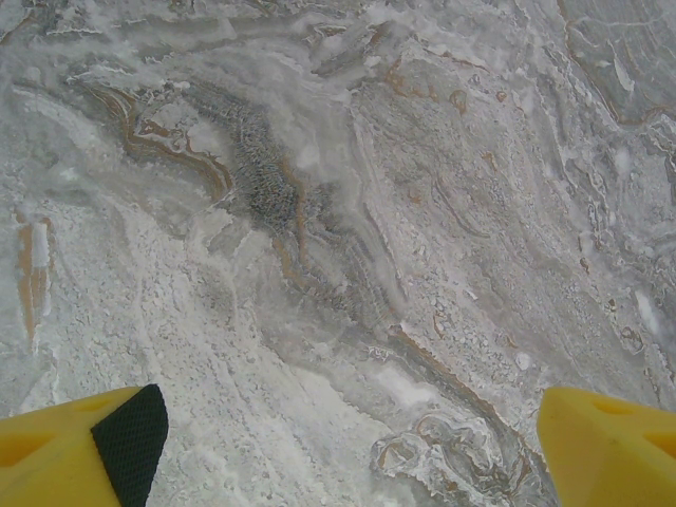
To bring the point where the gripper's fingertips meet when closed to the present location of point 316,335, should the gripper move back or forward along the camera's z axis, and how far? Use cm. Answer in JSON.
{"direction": "forward", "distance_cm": 12.2}

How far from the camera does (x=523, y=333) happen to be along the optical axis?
256 millimetres

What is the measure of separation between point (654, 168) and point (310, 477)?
1.076 feet

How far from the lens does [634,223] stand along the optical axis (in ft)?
0.980

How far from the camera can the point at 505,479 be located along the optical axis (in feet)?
0.784

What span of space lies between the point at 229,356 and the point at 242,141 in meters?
0.110

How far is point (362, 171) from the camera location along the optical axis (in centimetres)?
23.6

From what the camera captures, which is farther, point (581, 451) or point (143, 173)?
point (143, 173)

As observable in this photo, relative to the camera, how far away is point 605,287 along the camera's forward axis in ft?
0.925

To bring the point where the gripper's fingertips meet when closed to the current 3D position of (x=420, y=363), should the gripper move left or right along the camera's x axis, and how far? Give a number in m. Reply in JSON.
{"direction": "right", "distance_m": 0.042}

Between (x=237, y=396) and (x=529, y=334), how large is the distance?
17.8 cm

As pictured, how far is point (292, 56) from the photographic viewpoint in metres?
0.231

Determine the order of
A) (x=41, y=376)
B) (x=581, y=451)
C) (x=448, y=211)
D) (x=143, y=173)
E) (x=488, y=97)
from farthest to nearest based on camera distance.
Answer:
(x=488, y=97) → (x=448, y=211) → (x=143, y=173) → (x=41, y=376) → (x=581, y=451)

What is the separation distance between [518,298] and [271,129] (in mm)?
179

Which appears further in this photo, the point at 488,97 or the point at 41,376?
the point at 488,97

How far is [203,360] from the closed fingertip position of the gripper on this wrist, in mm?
125

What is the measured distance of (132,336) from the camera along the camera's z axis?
0.618 ft

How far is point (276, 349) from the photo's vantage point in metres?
0.208

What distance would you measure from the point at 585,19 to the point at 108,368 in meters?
0.389

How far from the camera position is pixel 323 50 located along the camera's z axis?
0.780 feet

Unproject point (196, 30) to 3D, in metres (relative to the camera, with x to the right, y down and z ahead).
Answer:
(-0.077, -0.118, 0.216)

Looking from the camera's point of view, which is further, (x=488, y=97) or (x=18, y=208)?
(x=488, y=97)

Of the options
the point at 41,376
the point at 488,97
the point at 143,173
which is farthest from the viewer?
the point at 488,97

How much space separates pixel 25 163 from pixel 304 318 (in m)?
0.147

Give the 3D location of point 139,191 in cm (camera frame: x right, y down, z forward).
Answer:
(-9.7, -3.0, 19.7)

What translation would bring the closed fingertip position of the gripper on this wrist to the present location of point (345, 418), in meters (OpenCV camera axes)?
(0.000, 0.050, 0.122)

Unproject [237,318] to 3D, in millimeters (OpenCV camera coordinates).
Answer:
(-52, 32, 204)
